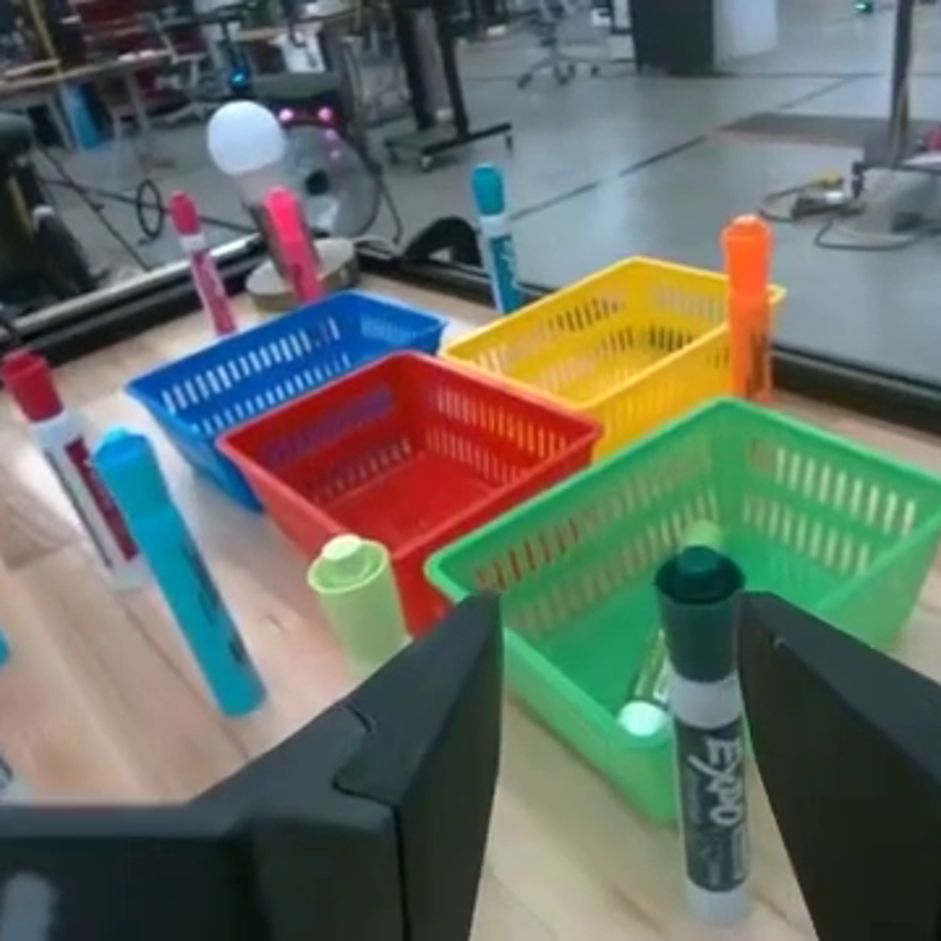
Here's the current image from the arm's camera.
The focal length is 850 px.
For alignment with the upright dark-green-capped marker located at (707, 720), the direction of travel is right.
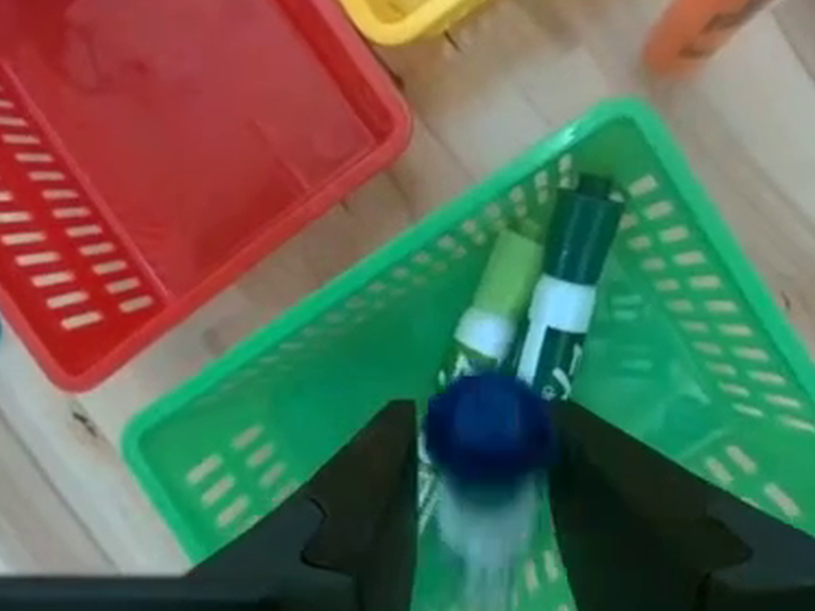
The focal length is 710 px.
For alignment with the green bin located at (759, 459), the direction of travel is right.
